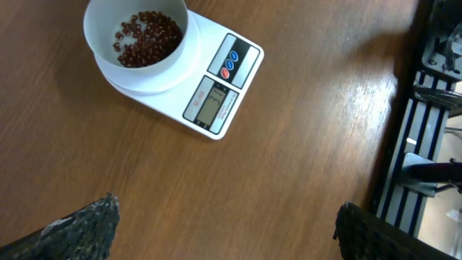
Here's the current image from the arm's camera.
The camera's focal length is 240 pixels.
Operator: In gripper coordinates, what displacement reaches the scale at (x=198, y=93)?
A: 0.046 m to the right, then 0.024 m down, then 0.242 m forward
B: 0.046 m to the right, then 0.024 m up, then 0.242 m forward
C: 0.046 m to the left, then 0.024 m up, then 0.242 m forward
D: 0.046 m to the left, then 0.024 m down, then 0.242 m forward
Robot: D: 0.046 m to the left, then 0.024 m down, then 0.242 m forward
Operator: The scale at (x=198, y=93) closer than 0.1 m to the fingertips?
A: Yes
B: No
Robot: B: No
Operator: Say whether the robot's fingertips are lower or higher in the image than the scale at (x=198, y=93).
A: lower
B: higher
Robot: A: lower
